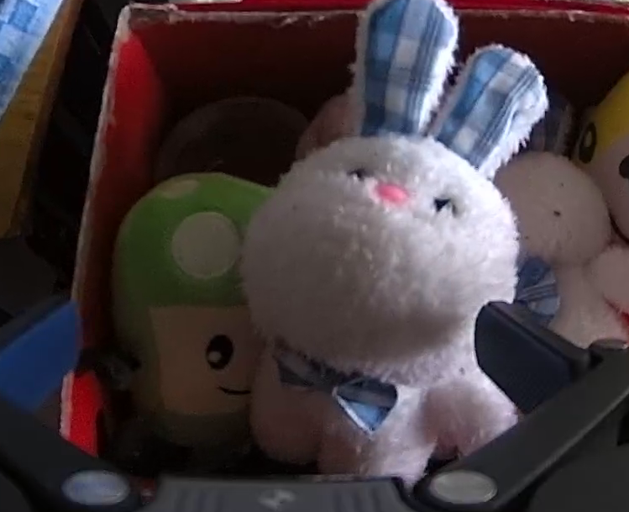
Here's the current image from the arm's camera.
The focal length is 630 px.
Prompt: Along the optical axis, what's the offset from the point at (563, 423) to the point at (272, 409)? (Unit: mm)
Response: ~128 mm

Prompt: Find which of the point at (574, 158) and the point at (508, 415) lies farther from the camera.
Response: the point at (574, 158)

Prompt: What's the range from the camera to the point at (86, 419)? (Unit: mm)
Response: ~208 mm

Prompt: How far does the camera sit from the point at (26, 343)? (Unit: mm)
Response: ~110 mm

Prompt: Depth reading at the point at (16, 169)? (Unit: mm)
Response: ~377 mm

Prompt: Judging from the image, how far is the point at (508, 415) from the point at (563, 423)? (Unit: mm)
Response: ~123 mm

